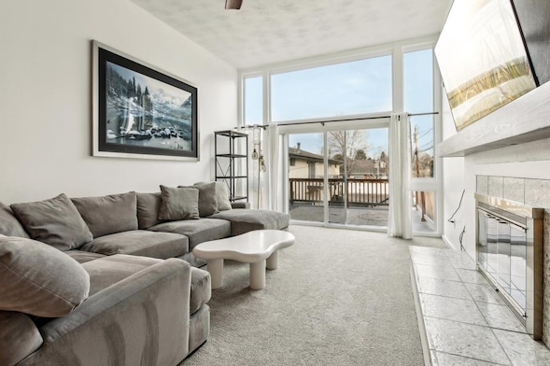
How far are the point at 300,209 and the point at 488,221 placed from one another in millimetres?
3552

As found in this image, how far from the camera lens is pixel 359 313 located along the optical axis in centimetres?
200

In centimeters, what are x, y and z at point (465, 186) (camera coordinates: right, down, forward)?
(193, 3, 283)

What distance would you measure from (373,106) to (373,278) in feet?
9.92

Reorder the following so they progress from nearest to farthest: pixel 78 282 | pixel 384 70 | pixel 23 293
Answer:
pixel 23 293, pixel 78 282, pixel 384 70

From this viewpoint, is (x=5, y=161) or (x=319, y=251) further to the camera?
(x=319, y=251)

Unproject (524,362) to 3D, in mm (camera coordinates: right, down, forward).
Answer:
(1053, 759, 1177)

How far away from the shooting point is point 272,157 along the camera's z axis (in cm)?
516

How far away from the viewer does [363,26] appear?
12.8 ft

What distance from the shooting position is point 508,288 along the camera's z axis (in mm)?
1668

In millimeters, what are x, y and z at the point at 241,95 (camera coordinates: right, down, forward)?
(-665, -1729, 5547)

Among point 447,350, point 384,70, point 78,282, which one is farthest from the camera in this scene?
point 384,70

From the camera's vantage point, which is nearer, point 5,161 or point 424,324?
point 424,324

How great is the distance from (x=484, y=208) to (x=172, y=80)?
12.6 feet

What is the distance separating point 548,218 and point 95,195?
11.8ft

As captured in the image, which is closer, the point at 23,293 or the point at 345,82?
the point at 23,293

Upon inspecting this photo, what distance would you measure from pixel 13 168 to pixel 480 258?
3.85m

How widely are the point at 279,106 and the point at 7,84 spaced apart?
3861mm

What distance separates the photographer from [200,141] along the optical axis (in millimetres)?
4488

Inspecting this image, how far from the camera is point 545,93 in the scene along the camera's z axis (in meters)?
0.87

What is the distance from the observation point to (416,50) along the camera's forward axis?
14.3 ft

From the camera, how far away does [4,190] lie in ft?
7.48

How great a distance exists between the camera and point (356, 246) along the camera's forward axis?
3728mm
